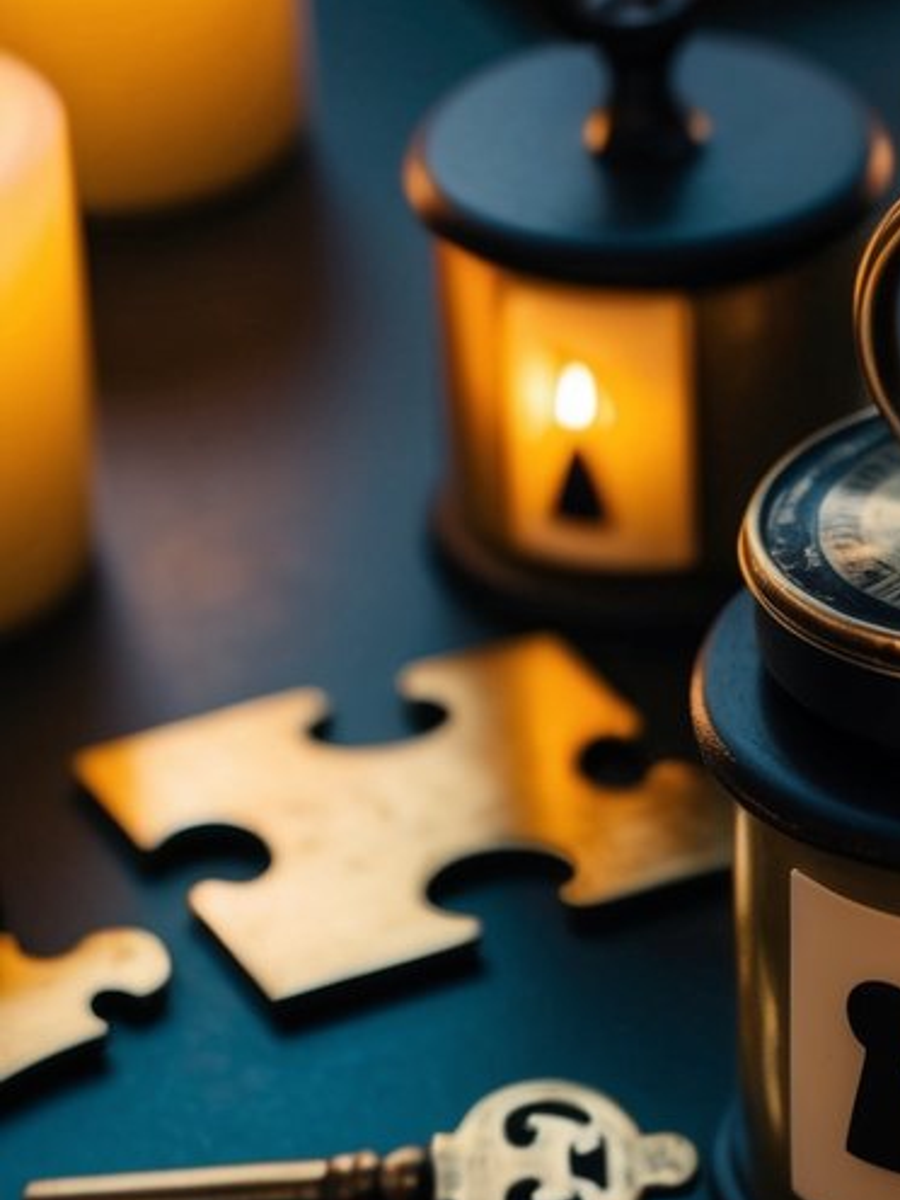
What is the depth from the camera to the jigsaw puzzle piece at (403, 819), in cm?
94.9
